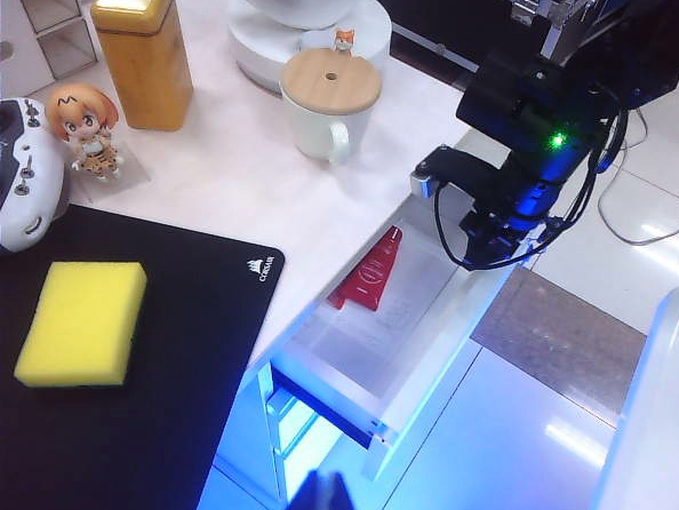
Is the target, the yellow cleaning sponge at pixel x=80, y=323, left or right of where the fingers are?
left
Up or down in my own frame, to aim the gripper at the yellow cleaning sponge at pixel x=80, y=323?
down
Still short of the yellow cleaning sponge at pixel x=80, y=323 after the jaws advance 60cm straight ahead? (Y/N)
N
